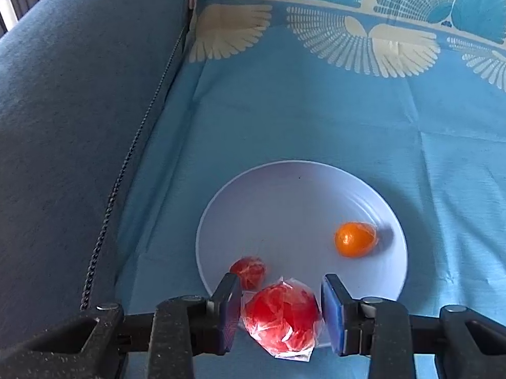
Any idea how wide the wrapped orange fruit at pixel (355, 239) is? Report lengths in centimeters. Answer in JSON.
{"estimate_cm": 4.2}
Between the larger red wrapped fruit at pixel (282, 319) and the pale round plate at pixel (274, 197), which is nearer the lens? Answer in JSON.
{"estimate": "larger red wrapped fruit"}
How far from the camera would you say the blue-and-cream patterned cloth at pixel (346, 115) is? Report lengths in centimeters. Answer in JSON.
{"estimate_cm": 48.6}
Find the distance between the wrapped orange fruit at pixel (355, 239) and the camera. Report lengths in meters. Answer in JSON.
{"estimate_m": 0.344}
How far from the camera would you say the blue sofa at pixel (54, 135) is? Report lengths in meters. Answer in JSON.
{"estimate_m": 0.265}
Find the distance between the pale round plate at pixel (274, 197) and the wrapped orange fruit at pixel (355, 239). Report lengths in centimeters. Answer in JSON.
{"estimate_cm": 9.4}
